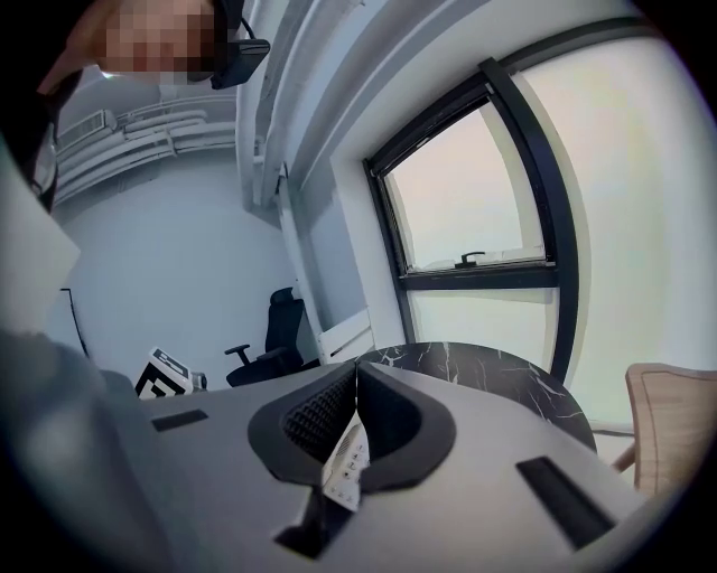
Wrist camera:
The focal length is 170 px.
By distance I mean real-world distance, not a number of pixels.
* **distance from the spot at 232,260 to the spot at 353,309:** 1397 millimeters
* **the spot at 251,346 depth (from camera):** 1593 millimeters
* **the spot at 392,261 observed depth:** 1125 millimeters
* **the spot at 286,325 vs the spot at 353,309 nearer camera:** the spot at 353,309
